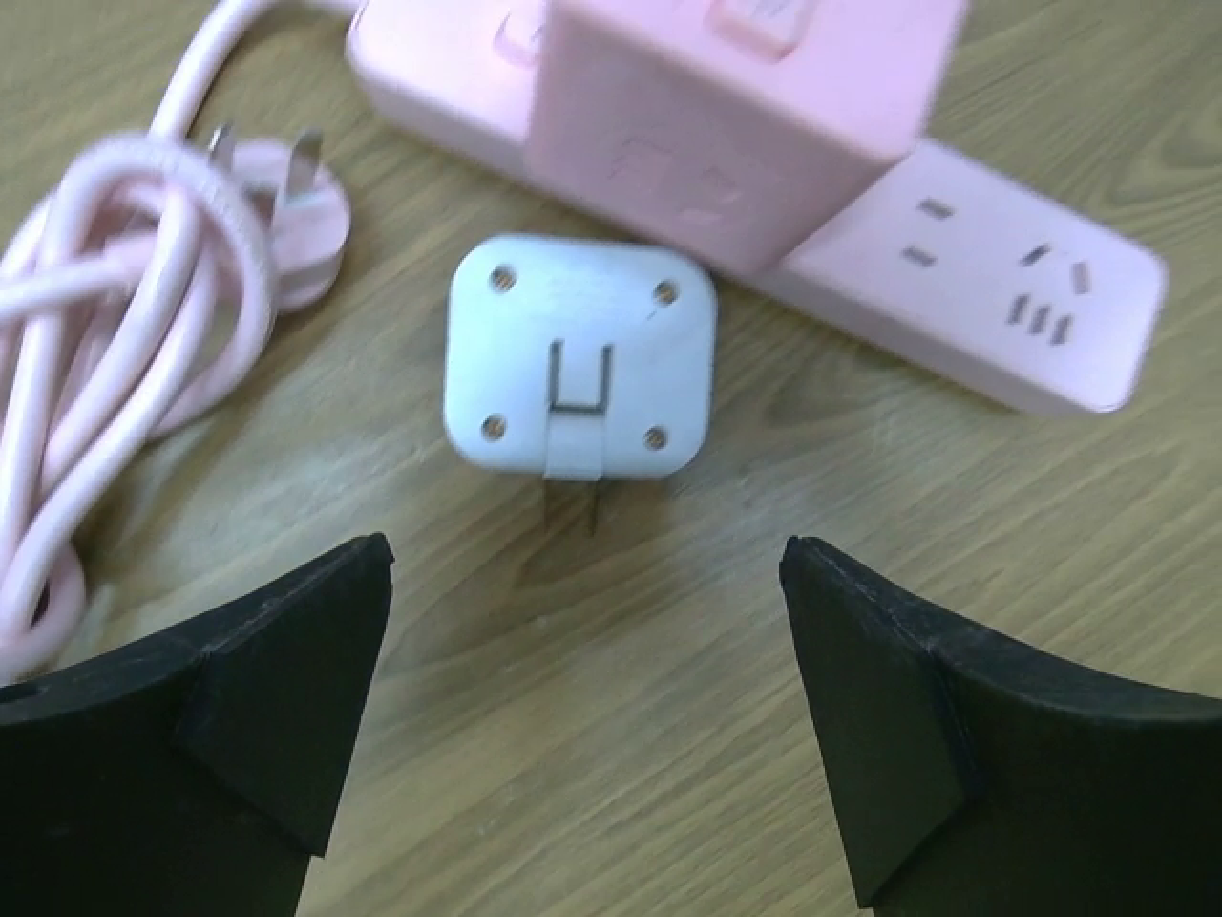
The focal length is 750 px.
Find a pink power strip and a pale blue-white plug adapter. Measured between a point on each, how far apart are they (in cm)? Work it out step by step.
Pink power strip: at (1012, 287), depth ≈ 17.8 cm
Pale blue-white plug adapter: at (581, 363), depth ≈ 18.2 cm
Difference in the image plane ≈ 10.6 cm
Depth difference = 18.2 − 17.8 = 0.4 cm
Total distance = √(difference in the image plane² + depth difference²) = √(10.6² + 0.4²) = 10.6 cm
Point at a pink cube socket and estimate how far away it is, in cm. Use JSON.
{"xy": [736, 96], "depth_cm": 10.9}
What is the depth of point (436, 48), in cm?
15.8
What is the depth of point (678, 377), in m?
0.185
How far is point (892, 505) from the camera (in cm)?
21.1
